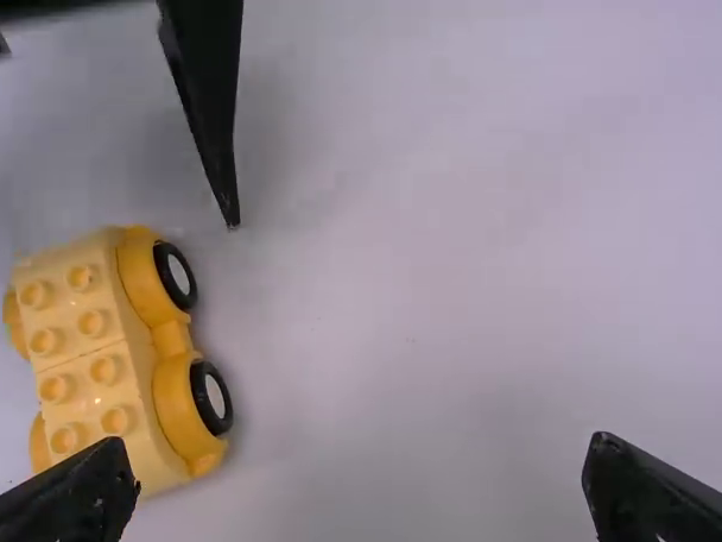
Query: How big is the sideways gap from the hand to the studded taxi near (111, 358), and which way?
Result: left 7.7 cm
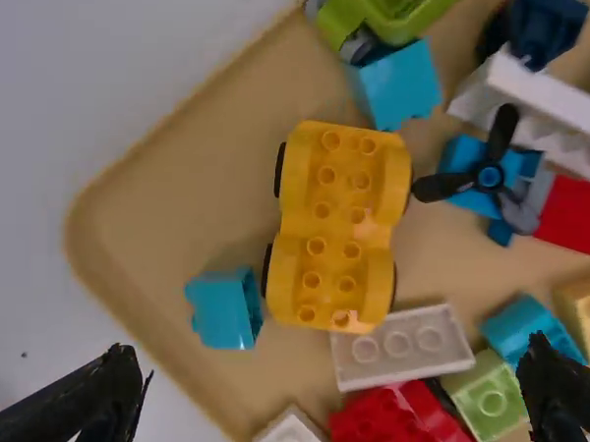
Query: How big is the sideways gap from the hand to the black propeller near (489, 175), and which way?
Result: right 7.6 cm
